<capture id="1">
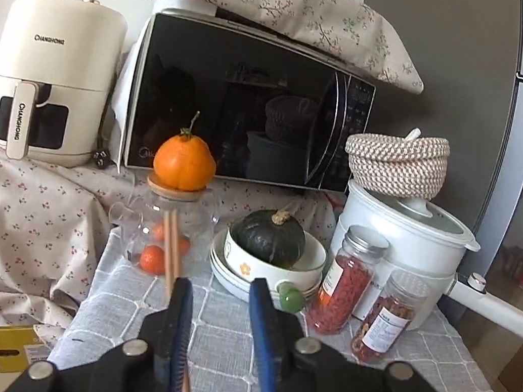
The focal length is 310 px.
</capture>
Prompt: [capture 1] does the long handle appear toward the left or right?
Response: Left

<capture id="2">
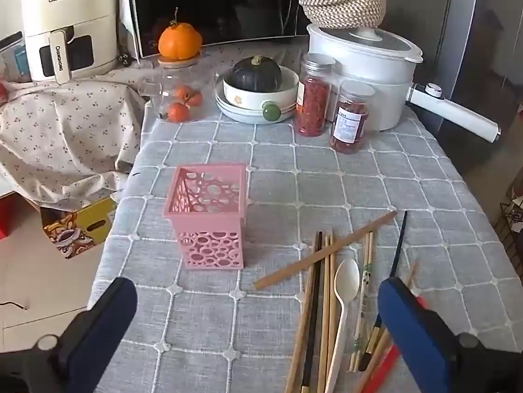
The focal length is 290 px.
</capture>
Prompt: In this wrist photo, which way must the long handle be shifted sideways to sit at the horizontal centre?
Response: Left

